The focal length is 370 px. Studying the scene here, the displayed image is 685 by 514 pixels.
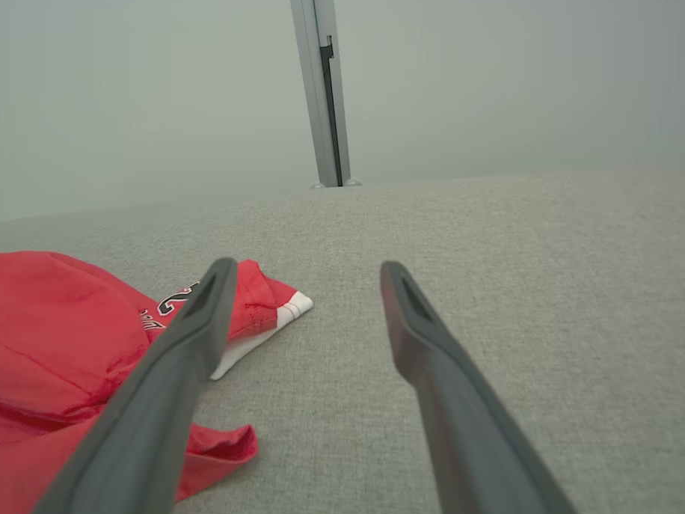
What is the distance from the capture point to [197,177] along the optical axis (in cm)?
74.2

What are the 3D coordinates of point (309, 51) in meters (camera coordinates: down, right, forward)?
(-0.344, -0.054, 0.595)

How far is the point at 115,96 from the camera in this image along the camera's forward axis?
659 mm

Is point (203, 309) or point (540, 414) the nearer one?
point (203, 309)

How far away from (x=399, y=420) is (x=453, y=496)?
0.408 ft

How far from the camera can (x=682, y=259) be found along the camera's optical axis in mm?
252

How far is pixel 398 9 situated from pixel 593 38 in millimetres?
294

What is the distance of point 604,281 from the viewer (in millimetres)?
241

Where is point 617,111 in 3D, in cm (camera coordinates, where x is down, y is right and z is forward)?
(-23.7, 44.5, 60.6)

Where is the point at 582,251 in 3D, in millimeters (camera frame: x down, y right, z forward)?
(-4, 170, 270)

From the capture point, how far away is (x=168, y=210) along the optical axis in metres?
0.43

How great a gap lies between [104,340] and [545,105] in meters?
0.69

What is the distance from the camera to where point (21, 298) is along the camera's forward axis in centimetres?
20.0

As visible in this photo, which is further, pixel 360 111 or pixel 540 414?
pixel 360 111

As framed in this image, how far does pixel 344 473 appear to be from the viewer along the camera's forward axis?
0.532 feet

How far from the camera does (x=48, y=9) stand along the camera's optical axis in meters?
0.58

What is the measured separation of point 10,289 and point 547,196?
42.6cm

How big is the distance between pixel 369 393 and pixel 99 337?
147 millimetres

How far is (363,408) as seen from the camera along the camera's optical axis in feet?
0.61

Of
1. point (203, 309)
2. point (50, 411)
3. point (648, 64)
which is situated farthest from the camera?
point (648, 64)

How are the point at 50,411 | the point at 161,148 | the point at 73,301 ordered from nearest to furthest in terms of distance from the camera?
1. the point at 50,411
2. the point at 73,301
3. the point at 161,148

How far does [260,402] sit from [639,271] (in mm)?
252

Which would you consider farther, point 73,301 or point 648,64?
point 648,64
